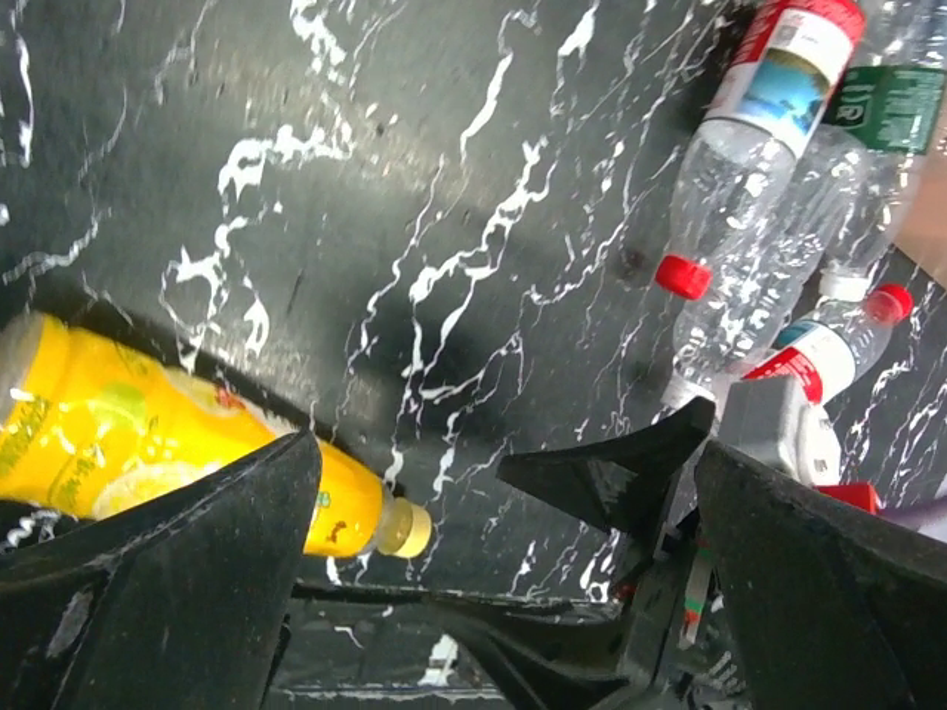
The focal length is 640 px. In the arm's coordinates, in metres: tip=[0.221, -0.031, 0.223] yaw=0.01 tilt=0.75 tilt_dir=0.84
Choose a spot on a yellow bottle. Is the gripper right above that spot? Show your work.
Yellow bottle: at (86, 428)
Going straight down, the gripper lands at: (289, 278)
Gap right in the image: about -0.091 m
Gap up in the image: about -0.030 m
Image right, in the arm's axes = (cos(yaw), sin(yaw)) = (cos(0.01), sin(0.01)) = (1.000, 0.010)
Image up, in the arm's axes = (-sin(yaw), cos(yaw)) = (-0.010, 1.000)
Move = gap right * image right + gap up * image up = -0.091 * (1.000, 0.010) + (-0.030) * (-0.010, 1.000) = (-0.091, -0.031) m
New position = tip + move = (0.221, -0.031) + (-0.091, -0.031) = (0.130, -0.062) m
Distance to move = sqrt((-0.091)^2 + (-0.031)^2) = 0.096 m
Lined up (within 0.02 m)? 0.096 >= 0.02, so no
